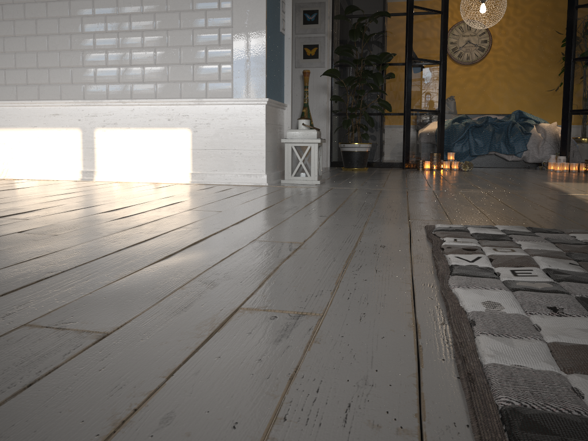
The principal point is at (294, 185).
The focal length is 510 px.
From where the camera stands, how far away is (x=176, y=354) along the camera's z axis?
0.72 m

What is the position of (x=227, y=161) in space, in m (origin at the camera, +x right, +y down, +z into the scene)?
(-0.46, -0.17, 3.56)

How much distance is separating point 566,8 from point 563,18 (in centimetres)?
15

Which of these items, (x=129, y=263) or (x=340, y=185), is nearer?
(x=129, y=263)

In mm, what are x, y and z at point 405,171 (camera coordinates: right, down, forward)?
(1156, -143, 5260)

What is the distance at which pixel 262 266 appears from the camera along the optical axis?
4.08 ft

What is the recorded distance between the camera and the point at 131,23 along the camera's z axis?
11.8 feet

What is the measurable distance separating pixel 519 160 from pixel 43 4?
5.26 meters

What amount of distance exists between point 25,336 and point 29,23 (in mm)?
3653

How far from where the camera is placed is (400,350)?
29.1 inches

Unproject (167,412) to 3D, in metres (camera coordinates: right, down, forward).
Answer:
(-0.14, 0.25, 0.57)

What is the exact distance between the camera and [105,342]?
77cm

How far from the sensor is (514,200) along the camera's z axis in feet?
8.93

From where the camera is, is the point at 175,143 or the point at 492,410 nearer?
the point at 492,410

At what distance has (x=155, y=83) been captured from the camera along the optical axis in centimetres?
360

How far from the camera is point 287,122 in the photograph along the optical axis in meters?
4.02

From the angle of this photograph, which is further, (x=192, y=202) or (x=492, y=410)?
(x=192, y=202)

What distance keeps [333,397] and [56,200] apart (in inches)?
92.4

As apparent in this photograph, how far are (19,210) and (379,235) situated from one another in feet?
5.09

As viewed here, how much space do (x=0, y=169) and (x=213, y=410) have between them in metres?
4.04

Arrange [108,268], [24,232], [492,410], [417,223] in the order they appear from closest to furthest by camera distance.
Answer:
[492,410] < [108,268] < [24,232] < [417,223]

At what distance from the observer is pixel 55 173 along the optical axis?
384cm

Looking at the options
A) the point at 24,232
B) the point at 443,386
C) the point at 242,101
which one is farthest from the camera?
the point at 242,101
